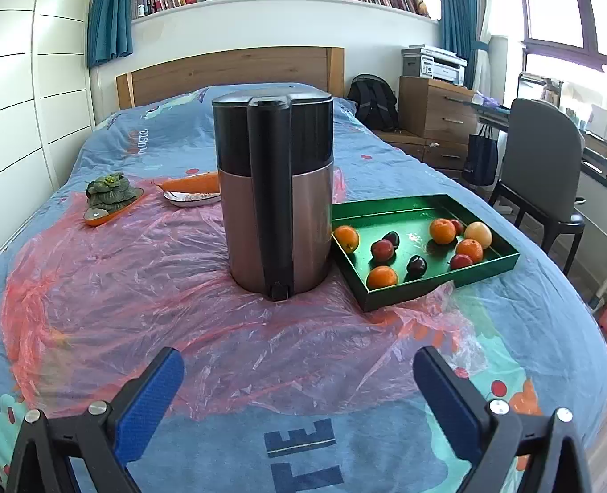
Where along the depth axis is the carrot at <192, 183>, counting from the camera in cm?
56.0
The green tray at <399, 297> and the pale apple at <478, 234>: which one is nearer to the camera?
green tray
What's the camera depth reading for the kettle at <277, 184> in cm?
20.1
what is distance of the dark plum at <416, 265> to the camera
In cm, please.
34.4
